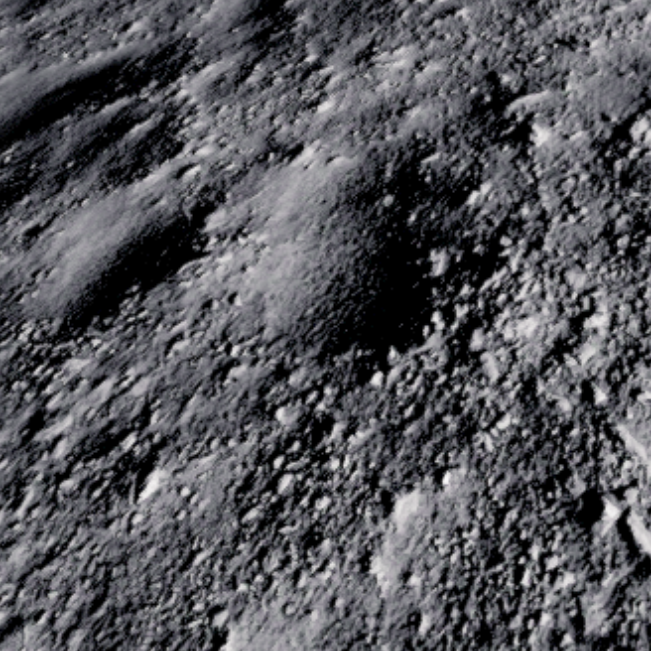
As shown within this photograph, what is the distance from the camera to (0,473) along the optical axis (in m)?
2.01

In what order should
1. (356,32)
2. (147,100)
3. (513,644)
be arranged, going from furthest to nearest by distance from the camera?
(147,100), (356,32), (513,644)

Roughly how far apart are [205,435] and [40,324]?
99 centimetres

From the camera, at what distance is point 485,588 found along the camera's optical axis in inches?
51.0

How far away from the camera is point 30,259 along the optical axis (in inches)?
112

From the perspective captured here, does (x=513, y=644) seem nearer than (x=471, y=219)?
Yes

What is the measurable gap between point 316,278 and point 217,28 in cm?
255

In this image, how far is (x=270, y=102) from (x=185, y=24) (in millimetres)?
1505

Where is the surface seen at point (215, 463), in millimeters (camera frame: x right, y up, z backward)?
(-291, -384, -1768)

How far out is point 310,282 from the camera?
7.06ft

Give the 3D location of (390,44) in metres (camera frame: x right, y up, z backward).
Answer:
(0.34, 1.36, -3.17)

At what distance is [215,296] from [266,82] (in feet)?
5.02

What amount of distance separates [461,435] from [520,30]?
7.02ft

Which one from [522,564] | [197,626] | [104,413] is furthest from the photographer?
[104,413]

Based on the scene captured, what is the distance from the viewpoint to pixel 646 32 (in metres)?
2.55

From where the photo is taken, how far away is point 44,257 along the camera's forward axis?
2813mm

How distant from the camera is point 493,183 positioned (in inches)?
86.7

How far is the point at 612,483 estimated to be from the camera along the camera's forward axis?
1.35 m

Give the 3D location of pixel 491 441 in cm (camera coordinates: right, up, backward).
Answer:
(42, -29, -153)

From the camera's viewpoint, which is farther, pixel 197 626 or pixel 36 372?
pixel 36 372

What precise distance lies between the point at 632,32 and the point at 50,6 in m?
4.63

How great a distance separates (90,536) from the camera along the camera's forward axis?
1739 millimetres

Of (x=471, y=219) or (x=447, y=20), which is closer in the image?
(x=471, y=219)
